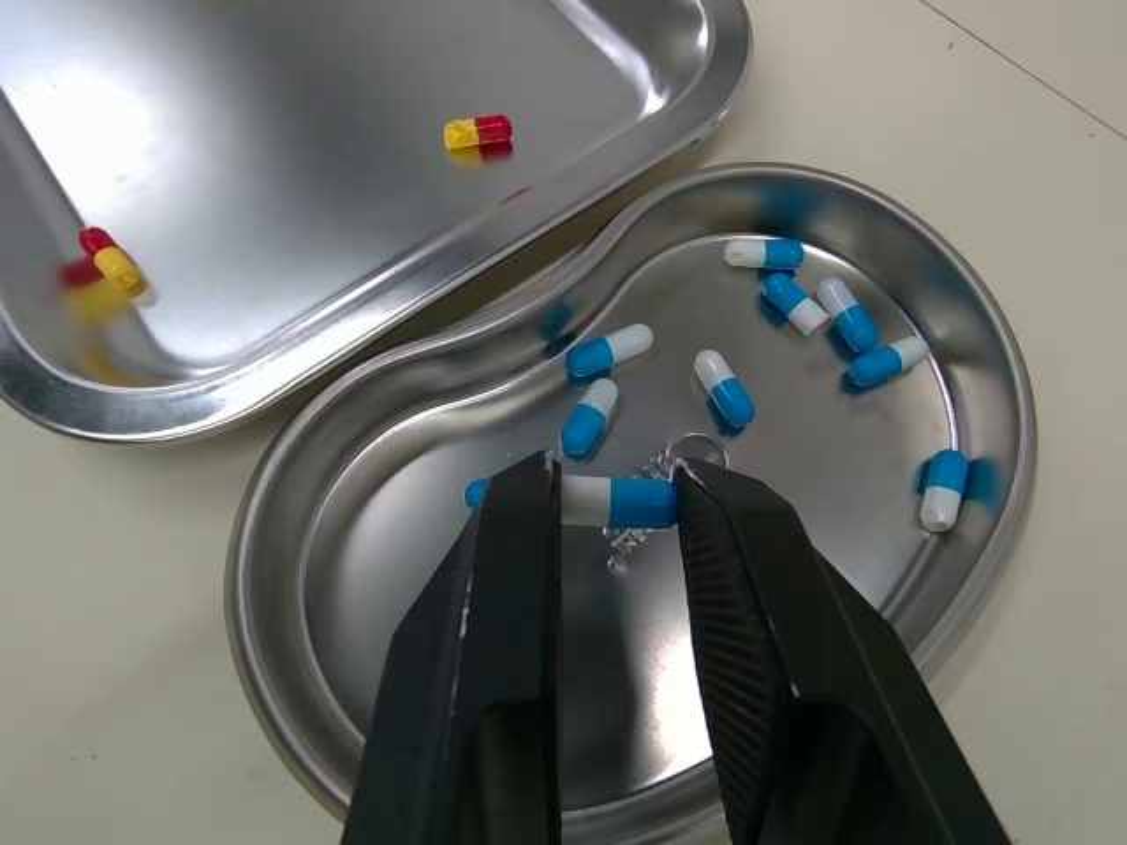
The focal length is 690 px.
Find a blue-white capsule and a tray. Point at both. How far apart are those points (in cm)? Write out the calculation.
Blue-white capsule: pixel (585, 426), depth ≈ 16.1 cm
Tray: pixel (354, 511), depth ≈ 16.0 cm
Gap across the image ≈ 5.7 cm
Depth gap = 16.1 - 16.0 = 0.1 cm
Total distance = sqrt(gap across the image^2 + depth gap^2) = sqrt(5.7^2 + 0.1^2) = 5.7 cm
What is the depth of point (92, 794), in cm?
14.2
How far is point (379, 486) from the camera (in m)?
0.162
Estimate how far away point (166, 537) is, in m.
0.162
